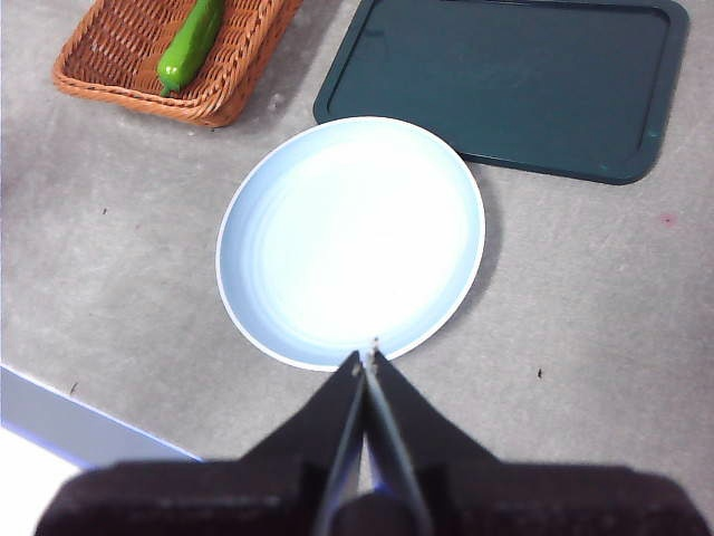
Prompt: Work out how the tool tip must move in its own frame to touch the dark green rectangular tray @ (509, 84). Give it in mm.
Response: right: 112 millimeters, then up: 62 millimeters, then forward: 314 millimeters

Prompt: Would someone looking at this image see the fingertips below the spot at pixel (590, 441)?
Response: no

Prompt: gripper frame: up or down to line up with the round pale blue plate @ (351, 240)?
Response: down

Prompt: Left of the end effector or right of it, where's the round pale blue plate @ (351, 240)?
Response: left

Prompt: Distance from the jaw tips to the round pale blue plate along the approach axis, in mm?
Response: roughly 259 millimeters

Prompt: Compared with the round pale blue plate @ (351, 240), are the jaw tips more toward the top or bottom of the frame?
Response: bottom

